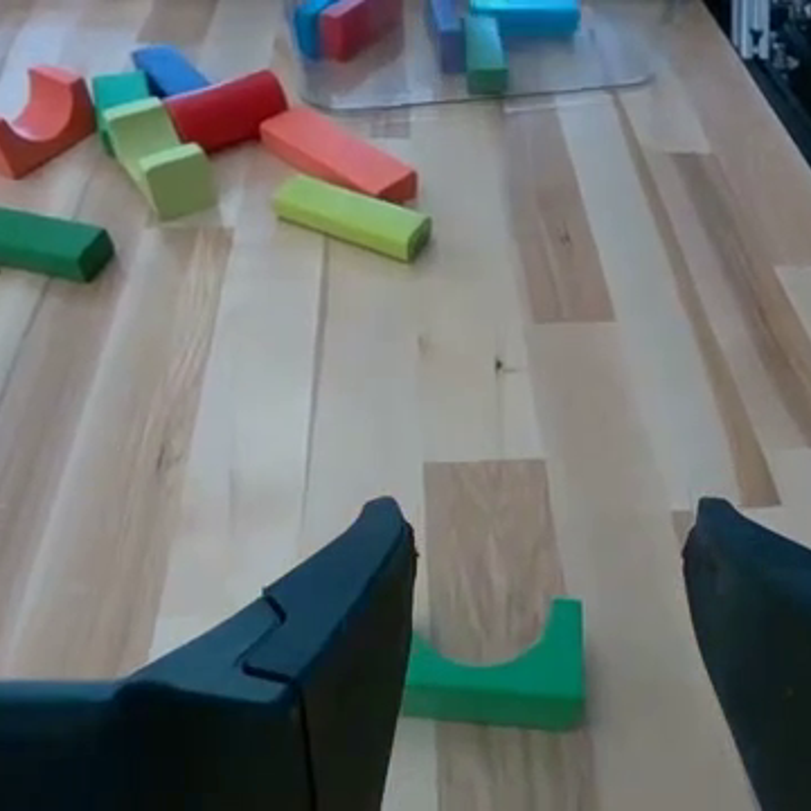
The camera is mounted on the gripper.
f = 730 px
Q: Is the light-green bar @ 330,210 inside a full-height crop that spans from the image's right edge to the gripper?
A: No.
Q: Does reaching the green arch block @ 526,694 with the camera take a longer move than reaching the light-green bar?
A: No.
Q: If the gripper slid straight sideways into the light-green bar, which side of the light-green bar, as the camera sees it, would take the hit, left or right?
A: Right.
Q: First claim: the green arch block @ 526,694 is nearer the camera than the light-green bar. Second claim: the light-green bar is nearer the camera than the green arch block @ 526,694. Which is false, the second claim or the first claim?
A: The second claim.
